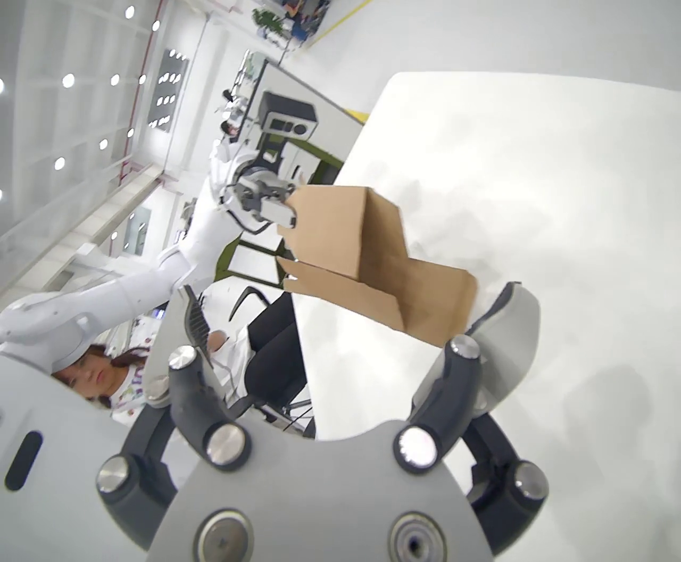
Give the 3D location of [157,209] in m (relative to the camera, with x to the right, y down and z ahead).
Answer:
(-4.068, -1.295, 5.671)

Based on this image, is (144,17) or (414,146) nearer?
(414,146)

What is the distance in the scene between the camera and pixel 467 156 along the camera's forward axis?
0.328m

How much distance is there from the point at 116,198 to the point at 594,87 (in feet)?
24.573

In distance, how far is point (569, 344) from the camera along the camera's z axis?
18.8cm

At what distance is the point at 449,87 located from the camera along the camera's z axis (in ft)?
1.286

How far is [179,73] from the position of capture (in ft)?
18.384

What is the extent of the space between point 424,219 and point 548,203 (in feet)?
0.508

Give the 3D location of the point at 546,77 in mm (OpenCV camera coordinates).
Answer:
(235, -209, 257)

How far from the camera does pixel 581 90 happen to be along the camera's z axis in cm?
22.2

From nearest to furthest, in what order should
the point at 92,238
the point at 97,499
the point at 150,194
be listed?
the point at 97,499
the point at 92,238
the point at 150,194

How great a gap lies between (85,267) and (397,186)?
6.411 metres

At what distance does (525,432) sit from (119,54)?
25.778 ft

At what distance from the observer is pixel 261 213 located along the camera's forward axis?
1.009 feet

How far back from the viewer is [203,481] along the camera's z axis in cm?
5.2

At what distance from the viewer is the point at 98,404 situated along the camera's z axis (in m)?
0.798

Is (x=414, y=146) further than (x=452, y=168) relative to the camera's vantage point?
Yes
